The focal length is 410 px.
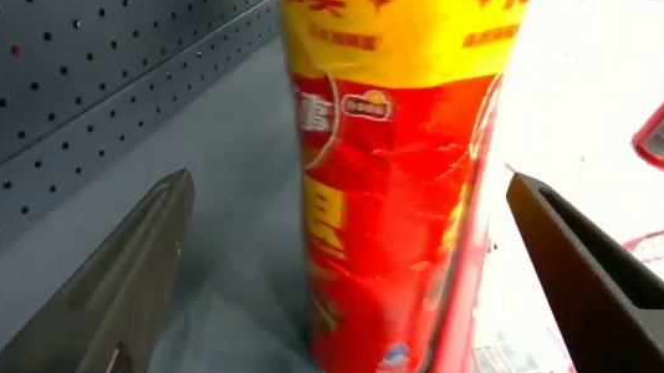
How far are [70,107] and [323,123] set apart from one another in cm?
27.7

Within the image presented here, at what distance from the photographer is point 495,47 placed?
0.103m

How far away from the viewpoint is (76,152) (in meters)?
0.321

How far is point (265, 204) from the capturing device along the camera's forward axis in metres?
0.307

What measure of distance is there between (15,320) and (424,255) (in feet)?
0.813

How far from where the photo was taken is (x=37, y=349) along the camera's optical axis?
0.065 metres

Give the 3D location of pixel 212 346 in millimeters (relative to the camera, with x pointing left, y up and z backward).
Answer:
(66, -88, -218)

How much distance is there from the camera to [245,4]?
1.635 feet

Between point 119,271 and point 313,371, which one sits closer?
point 119,271

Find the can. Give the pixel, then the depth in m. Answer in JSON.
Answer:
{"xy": [392, 185], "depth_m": 0.124}

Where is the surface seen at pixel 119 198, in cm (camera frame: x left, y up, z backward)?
(17.0, -1.0, -31.9)

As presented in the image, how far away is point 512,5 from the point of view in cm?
9.8

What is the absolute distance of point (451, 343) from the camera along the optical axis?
8.68 inches

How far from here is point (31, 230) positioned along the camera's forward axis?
294mm

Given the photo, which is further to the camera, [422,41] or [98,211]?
[98,211]

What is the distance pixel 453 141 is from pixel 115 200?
289 mm

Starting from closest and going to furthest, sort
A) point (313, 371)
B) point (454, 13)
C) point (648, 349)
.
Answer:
point (648, 349) < point (454, 13) < point (313, 371)

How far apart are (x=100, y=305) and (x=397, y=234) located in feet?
0.296
